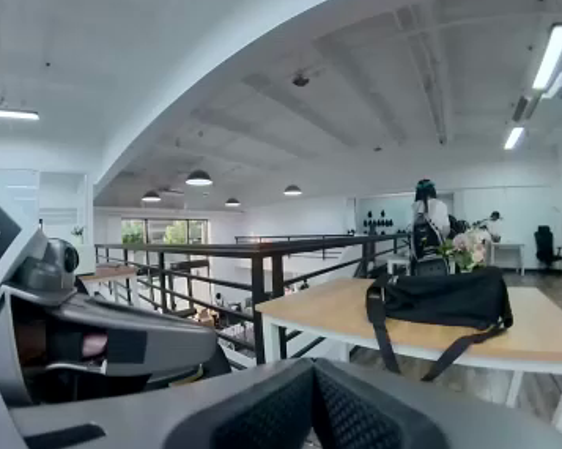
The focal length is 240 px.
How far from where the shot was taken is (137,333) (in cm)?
10.8

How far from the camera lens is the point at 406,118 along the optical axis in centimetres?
448.6

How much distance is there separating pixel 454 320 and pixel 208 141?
5607 millimetres

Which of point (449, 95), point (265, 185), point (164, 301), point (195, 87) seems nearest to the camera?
point (195, 87)

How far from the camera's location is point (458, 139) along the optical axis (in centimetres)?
478.2

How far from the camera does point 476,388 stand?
3.501ft

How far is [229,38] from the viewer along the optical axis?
1328mm

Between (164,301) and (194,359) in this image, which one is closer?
(194,359)

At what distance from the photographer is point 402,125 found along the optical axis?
4799 mm

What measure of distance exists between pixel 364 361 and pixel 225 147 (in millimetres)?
5311

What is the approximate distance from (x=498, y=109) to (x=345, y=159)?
4039 mm

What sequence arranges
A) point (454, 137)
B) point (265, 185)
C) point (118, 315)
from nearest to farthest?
point (118, 315) < point (454, 137) < point (265, 185)

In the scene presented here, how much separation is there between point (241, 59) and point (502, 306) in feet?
5.84

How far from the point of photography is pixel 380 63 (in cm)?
302.6

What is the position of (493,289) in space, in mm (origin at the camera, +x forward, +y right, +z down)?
(528, 632, 186)

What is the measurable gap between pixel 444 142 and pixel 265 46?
18.613ft

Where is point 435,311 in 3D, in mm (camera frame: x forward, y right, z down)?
(622, 483, 271)

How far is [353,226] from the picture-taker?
651.2 cm

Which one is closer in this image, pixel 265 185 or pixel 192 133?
pixel 192 133

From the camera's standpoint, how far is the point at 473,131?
4.27m

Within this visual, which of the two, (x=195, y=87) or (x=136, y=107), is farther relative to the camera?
(x=136, y=107)

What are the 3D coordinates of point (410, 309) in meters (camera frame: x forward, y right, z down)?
(0.686, 0.426, 0.282)

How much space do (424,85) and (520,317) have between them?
3.93 meters
